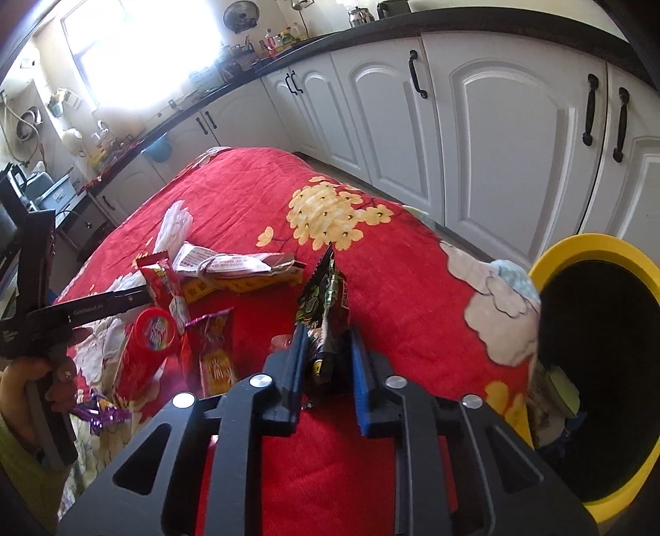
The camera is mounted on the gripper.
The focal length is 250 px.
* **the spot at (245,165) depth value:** 32cm
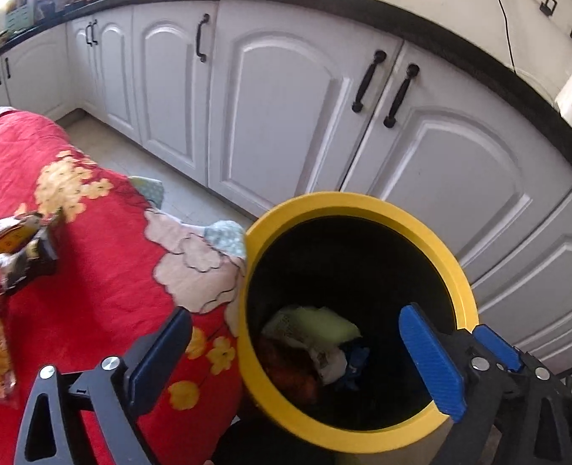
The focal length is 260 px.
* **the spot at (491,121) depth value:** 29cm
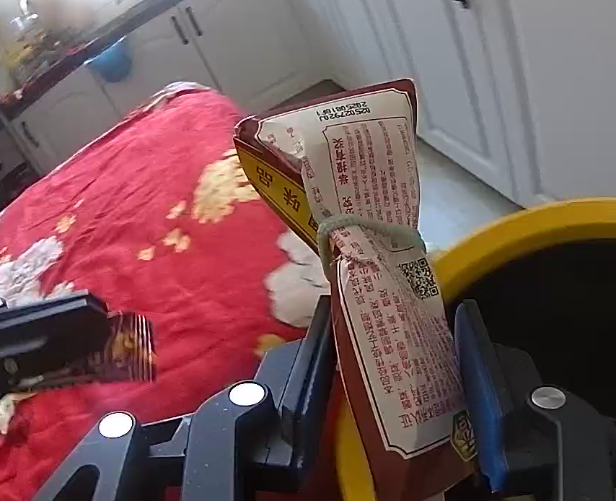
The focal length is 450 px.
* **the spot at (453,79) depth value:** 79cm
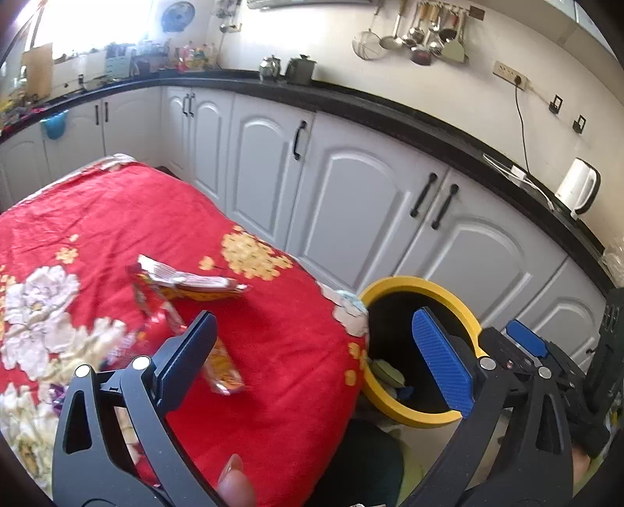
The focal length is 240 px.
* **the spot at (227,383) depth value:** 17cm
